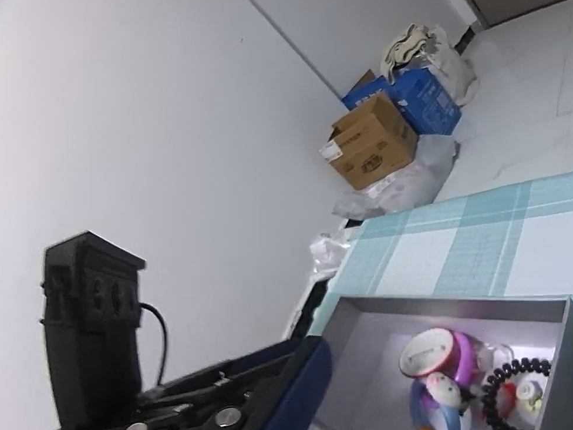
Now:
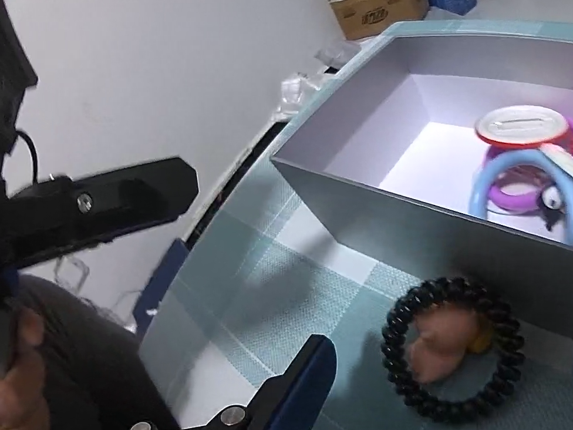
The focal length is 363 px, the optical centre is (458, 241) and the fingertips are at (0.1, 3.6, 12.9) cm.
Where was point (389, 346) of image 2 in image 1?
out of view
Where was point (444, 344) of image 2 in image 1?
out of view
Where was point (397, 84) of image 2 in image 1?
[354, 330]
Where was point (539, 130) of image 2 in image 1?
[432, 359]
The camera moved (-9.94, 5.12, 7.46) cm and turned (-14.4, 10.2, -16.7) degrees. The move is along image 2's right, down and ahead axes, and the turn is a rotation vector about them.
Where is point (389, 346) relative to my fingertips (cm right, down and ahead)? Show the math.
Match in image 1: out of view, so can't triangulate
Depth ≈ 12.4 cm
Right of the camera ≈ -2.5 cm
Down from the camera ≈ 3.8 cm
Offset = (right, down, depth) − fingertips = (-2.5, 3.8, 12.4) − (0.1, 3.6, 12.9) = (-2.6, 0.2, -0.5) cm
Would the fingertips close on that exact spot? maybe
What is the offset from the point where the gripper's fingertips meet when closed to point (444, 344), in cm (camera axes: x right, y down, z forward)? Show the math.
Match in image 1: out of view, so can't triangulate
Depth ≈ 12.0 cm
Right of the camera = (x − centre x) × depth ÷ focal length = (444 − 458) × 12.0 ÷ 363 = -0.5 cm
Down from the camera = (y − centre y) × depth ÷ focal length = (344 − 241) × 12.0 ÷ 363 = 3.4 cm
Offset = (right, down, depth) − fingertips = (-0.5, 3.4, 12.0) − (0.1, 3.6, 12.9) = (-0.6, -0.2, -0.9) cm
Would the fingertips close on that exact spot? yes
